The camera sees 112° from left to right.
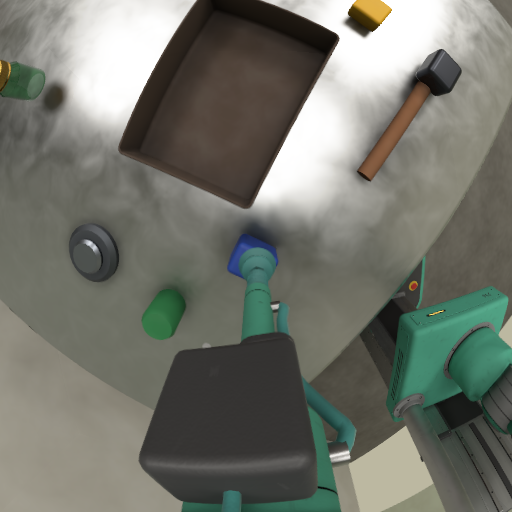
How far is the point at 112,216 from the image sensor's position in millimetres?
321

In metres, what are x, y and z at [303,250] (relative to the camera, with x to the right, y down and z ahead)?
(0.062, -0.007, 0.337)

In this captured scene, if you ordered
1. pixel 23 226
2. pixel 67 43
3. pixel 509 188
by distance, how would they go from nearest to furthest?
pixel 67 43 < pixel 23 226 < pixel 509 188

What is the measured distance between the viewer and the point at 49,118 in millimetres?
269

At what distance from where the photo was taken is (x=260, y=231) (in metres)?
0.329

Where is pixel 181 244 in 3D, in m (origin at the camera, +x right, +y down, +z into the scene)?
(-0.098, -0.015, 0.335)

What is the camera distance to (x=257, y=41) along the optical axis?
24.3 cm

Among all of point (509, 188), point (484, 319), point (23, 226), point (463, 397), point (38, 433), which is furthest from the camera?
point (509, 188)

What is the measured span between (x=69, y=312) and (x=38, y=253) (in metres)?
0.117

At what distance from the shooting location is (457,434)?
15.89 inches

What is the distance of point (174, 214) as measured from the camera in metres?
0.322

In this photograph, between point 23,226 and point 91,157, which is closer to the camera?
point 91,157

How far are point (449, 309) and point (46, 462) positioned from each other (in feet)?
5.178

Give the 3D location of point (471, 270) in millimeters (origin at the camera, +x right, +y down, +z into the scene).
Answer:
(1419, 95, 1318)

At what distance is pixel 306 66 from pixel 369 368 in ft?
5.834

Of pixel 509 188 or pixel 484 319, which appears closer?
pixel 484 319

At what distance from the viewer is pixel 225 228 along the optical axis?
328 millimetres

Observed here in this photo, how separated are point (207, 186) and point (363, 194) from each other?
7.67 inches

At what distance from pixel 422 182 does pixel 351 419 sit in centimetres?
210.5

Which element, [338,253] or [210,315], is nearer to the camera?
[338,253]

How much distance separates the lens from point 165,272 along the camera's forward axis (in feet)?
1.142

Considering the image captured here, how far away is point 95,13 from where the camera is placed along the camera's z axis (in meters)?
0.215

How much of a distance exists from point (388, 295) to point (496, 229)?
166.4 centimetres
